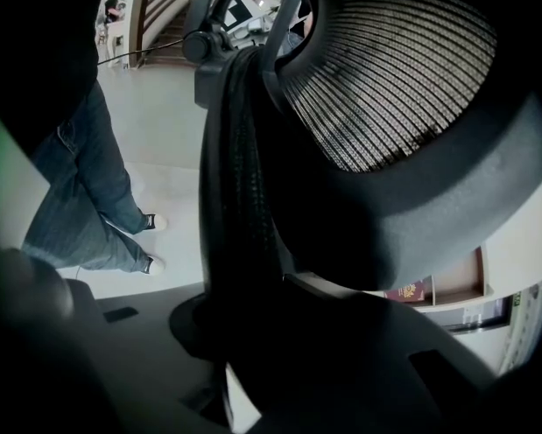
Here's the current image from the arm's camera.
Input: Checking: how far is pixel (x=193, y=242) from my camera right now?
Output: roughly 89.2 centimeters
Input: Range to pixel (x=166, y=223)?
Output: roughly 84.2 centimeters
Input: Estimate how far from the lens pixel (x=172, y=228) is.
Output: roughly 85.2 centimeters
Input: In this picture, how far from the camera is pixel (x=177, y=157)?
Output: roughly 68.9 centimeters
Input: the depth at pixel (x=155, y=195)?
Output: roughly 85.6 centimeters
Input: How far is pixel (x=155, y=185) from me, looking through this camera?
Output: roughly 87.2 centimeters
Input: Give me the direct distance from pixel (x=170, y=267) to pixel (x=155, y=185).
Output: roughly 66.8 centimeters
